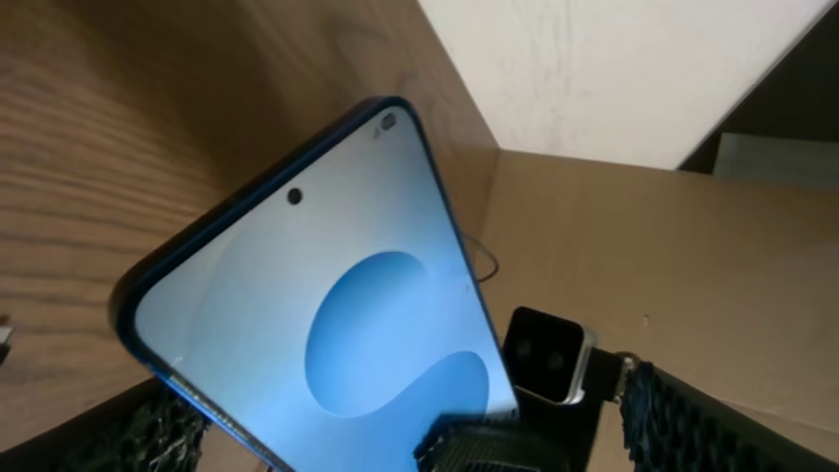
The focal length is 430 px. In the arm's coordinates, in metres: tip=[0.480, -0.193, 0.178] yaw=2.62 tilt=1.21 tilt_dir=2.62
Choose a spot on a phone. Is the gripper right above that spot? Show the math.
Phone: pixel (302, 312)
Going straight down, the gripper lands at: (340, 363)
Gap right in the picture: about -0.007 m
Gap up in the picture: about 0.018 m
Picture right, in the arm's axes = (cos(yaw), sin(yaw)) = (cos(2.62), sin(2.62)) = (-0.867, 0.498)
Picture up, in the arm's axes = (-sin(yaw), cos(yaw)) = (-0.498, -0.867)
Move = gap right * picture right + gap up * picture up = -0.007 * (-0.867, 0.498) + 0.018 * (-0.498, -0.867) = (-0.003, -0.019) m
New position = tip + move = (0.480, -0.193) + (-0.003, -0.019) = (0.477, -0.212) m
Distance to move = sqrt((-0.003)^2 + (-0.019)^2) = 0.019 m
Lined up (within 0.02 m)? 0.019 < 0.02, so yes
